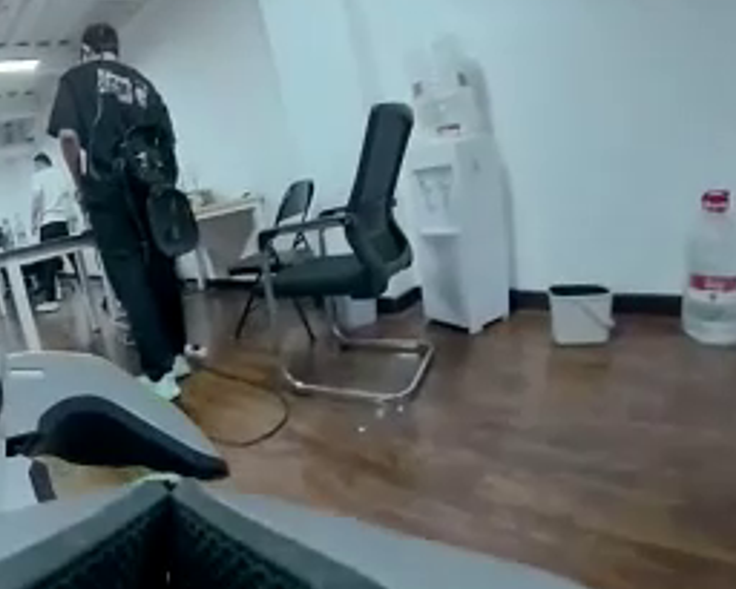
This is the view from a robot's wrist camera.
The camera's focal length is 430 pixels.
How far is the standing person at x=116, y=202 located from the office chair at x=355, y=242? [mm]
903 mm
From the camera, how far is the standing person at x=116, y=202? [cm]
141.6 cm
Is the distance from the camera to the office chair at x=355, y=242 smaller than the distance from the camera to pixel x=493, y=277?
yes
